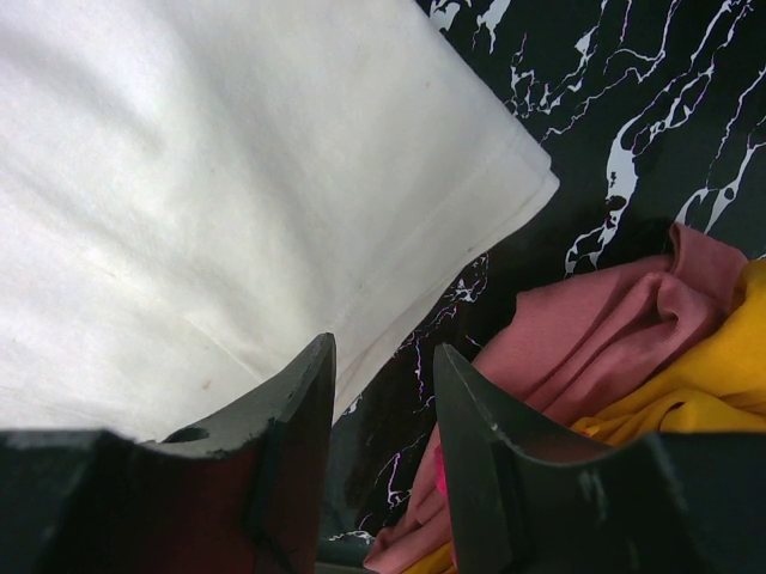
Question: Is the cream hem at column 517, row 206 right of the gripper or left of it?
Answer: right

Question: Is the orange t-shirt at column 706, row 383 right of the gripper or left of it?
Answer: right

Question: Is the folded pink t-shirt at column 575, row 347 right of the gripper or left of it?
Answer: right

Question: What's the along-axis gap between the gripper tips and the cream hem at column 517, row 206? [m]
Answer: 0.045 meters

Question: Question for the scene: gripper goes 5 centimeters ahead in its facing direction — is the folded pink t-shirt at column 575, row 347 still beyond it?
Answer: nope

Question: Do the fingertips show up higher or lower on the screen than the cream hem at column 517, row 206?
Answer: lower

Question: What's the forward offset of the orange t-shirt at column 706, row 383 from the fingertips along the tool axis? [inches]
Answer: 0.2 inches

